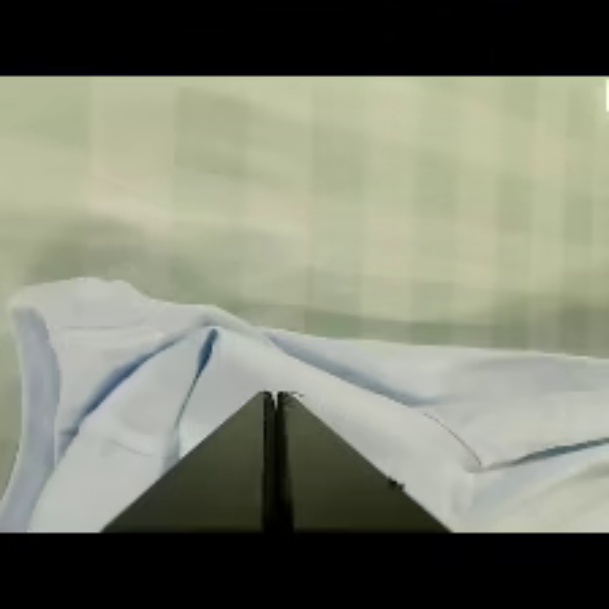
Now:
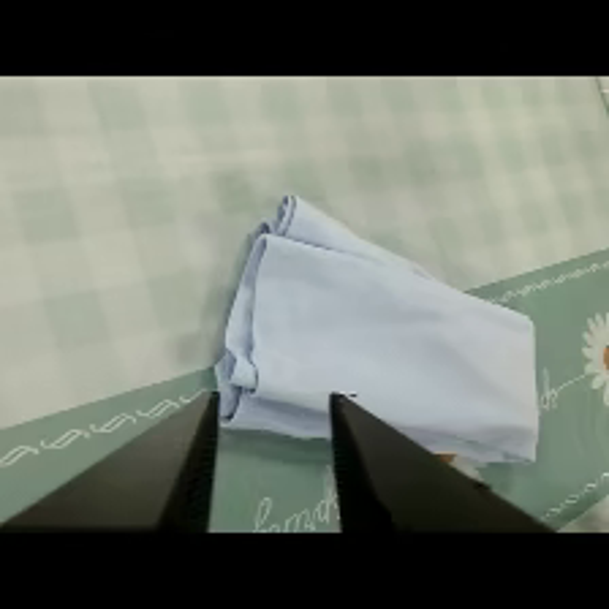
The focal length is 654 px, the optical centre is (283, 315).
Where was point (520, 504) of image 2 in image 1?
out of view
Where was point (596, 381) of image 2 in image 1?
out of view
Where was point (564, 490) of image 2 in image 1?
out of view
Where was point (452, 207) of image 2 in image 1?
out of view
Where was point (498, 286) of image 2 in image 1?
out of view
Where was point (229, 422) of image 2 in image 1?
out of view
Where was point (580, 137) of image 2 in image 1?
out of view
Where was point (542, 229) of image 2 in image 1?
out of view
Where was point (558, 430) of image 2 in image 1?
out of view
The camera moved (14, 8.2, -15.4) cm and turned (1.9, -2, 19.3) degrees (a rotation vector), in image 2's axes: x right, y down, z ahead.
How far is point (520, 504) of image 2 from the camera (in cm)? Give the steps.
Match in image 1: out of view, so can't triangulate
Depth ≈ 65.5 cm
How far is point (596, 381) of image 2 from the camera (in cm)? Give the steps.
Match in image 1: out of view, so can't triangulate
Depth ≈ 76.2 cm
